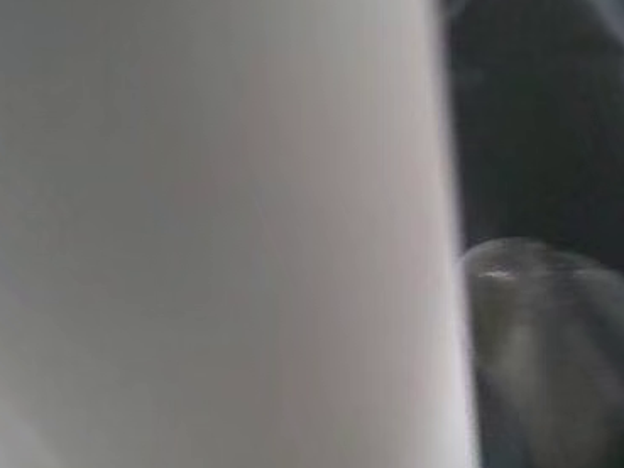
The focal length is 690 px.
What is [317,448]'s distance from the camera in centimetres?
6.9

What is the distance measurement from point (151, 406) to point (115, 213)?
0.022 meters

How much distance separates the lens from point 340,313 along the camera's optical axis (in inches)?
2.22

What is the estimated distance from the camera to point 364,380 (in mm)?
62

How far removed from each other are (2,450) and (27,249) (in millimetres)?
22

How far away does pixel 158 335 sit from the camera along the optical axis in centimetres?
6.5

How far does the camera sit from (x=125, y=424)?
0.232 feet

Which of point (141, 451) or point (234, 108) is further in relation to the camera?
point (141, 451)

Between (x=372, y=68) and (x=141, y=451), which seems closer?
(x=372, y=68)

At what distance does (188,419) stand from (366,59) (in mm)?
41

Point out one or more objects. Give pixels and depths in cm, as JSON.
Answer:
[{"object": "white tube", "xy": [98, 247], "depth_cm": 6.1}]

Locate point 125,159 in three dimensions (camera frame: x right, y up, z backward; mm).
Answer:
(-16, 7, -59)

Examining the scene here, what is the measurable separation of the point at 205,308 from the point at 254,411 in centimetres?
1.4

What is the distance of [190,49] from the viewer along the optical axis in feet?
0.178

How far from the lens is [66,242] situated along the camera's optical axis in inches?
2.41

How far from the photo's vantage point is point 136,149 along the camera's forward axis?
0.059m

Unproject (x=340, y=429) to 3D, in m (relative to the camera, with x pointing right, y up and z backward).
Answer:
(0.003, -0.019, -0.066)
